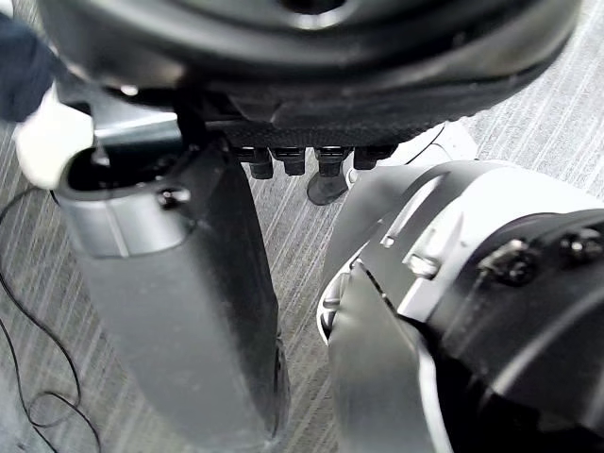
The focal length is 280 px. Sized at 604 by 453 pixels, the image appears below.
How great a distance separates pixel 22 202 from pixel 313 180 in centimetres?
67.2

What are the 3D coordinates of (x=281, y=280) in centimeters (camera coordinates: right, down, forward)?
(-5.4, 11.2, 63.5)

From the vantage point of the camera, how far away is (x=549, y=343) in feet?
0.257

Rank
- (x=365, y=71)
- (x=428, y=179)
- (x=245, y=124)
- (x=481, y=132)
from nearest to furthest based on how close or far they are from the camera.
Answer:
(x=365, y=71) → (x=245, y=124) → (x=428, y=179) → (x=481, y=132)

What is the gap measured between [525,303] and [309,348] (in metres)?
0.622

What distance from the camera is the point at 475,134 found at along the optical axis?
55.5 centimetres

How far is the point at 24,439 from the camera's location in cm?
76.4

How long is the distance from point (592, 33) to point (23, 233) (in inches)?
49.91

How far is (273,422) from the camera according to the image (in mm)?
70

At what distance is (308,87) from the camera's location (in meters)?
0.047

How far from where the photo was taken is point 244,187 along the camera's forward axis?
6.7 centimetres

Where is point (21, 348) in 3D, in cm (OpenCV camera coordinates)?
(-72.8, 30.2, 71.8)

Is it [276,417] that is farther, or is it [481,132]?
[481,132]

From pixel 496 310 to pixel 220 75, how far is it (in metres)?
0.109

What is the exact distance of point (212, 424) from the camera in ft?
0.205

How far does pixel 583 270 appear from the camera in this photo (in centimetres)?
8.8

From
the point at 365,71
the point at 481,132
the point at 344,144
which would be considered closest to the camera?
the point at 365,71

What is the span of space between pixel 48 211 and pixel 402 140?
83.5 centimetres

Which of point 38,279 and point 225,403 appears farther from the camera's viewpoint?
point 38,279

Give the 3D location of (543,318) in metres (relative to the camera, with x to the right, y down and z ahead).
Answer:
(0.071, 0.026, 0.084)

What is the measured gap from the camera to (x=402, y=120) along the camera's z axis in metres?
0.059

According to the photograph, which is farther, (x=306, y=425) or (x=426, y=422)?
(x=306, y=425)

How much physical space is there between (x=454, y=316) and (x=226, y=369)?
3.60 inches
